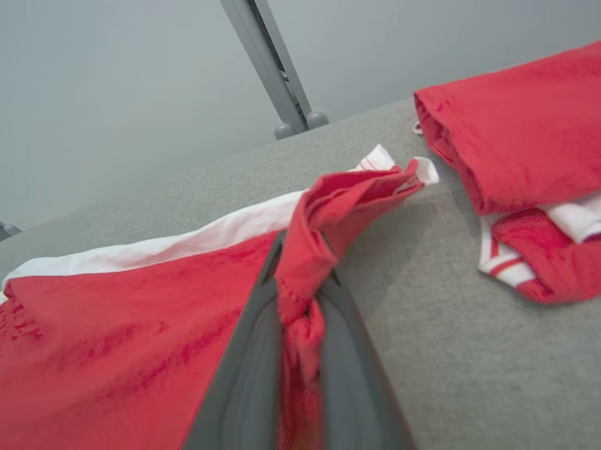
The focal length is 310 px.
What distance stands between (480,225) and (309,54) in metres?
0.460

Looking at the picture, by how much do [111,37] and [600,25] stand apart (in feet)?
2.561

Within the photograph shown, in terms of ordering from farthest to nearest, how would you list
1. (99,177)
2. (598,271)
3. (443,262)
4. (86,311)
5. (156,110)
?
(99,177), (156,110), (86,311), (443,262), (598,271)

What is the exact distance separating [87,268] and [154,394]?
0.127 meters

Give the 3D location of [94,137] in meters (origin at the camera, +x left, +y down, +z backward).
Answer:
(0.455, -0.195, -0.671)

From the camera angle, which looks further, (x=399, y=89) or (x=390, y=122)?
(x=399, y=89)

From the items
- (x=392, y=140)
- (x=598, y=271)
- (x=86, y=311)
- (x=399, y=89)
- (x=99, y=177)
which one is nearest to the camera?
(x=598, y=271)

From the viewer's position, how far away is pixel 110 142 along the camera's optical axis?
680 millimetres

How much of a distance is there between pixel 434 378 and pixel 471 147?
10.7 centimetres

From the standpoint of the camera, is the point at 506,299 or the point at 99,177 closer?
the point at 506,299

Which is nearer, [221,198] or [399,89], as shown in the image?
[221,198]

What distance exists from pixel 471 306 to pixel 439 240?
39 millimetres

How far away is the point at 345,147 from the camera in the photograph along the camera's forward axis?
0.262 metres

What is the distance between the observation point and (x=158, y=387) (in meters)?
0.144

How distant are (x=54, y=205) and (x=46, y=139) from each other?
0.256 meters

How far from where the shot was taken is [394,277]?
0.156 m

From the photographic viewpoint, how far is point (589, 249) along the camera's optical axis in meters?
0.119

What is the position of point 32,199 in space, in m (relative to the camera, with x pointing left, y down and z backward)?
(0.760, -0.074, -0.853)

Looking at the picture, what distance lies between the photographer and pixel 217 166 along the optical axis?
339mm

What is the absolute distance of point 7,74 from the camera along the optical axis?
0.575 m

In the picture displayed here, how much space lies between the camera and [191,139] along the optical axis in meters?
0.654

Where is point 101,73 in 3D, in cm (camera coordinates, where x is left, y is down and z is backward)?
(37.1, -28.3, -56.0)

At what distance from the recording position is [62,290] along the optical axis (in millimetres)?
207
